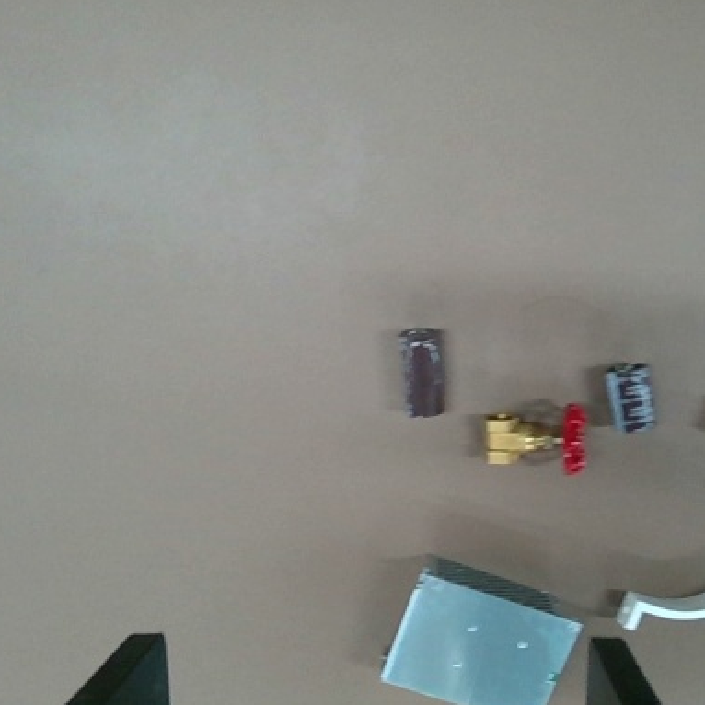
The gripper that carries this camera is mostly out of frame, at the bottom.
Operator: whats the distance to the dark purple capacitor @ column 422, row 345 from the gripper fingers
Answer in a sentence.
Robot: From the fingertips, the distance to the dark purple capacitor @ column 422, row 345 comes to 364 millimetres.
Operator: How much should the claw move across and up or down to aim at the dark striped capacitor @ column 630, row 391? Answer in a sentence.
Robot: To center the dark striped capacitor @ column 630, row 391 on the tool axis, the gripper moves 160 millimetres right and 43 millimetres up.
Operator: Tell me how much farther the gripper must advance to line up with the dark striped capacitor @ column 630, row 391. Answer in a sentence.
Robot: Measured along the approach axis, the fingertips are short of the dark striped capacitor @ column 630, row 391 by 356 millimetres.
